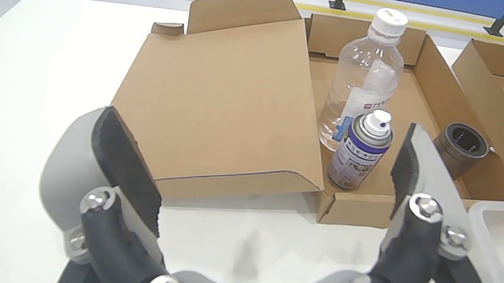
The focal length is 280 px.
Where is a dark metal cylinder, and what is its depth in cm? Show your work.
Position in the image: (460, 146)
Edge pixels: (444, 128), (473, 164)
Apparent span = √((473 - 444)² + (164 - 128)²) = 46 px
True span ≈ 4.8 cm
Depth = focal length × true span / apparent span = 280 × 4.8 / 46 = 29.2 cm
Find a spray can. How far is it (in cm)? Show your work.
Position in the image: (368, 137)
Edge pixels: (342, 139), (379, 158)
Apparent span = √((379 - 342)² + (158 - 139)²) = 42 px
True span ≈ 4.0 cm
Depth = focal length × true span / apparent span = 280 × 4.0 / 42 = 26.7 cm
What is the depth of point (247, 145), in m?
0.31
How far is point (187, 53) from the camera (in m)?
0.44
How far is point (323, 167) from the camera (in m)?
0.35
